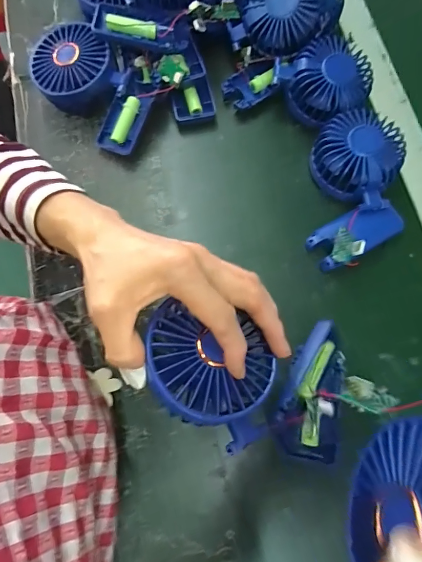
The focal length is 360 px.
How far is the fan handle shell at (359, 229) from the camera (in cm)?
35.9
